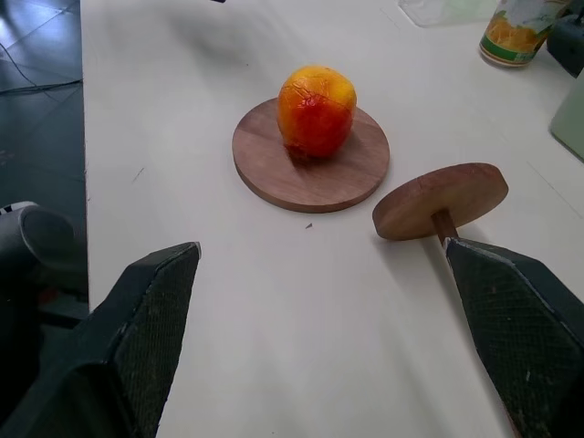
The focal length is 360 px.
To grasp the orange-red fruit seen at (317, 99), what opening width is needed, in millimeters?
59 mm, roughly.
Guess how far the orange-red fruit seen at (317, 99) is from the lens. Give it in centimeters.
It's about 27.1 cm away.
